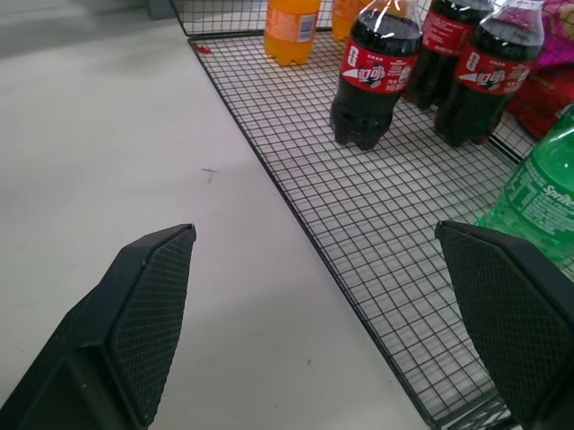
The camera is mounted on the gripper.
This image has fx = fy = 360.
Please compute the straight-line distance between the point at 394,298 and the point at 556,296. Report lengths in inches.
7.6
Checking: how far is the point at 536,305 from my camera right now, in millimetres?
63
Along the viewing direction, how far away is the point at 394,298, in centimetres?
24.7
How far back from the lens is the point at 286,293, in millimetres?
237
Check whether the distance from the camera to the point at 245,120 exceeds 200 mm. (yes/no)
yes
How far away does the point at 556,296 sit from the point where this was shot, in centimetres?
6.1
